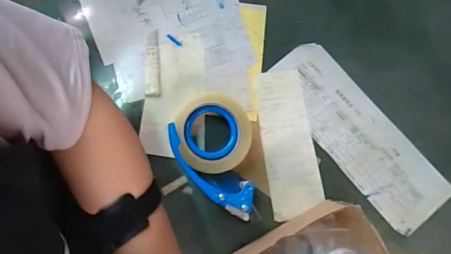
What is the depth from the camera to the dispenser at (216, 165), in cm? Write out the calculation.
Edge pixels: (222, 95), (227, 212)
True span across the view ≈ 16.2 cm
Apparent span = √((227 - 222)² + (212 - 95)²) = 117 px
Focal length ≈ 370 px
Depth = focal length · true span / apparent span = 370 · 16.2 / 117 = 51.2 cm
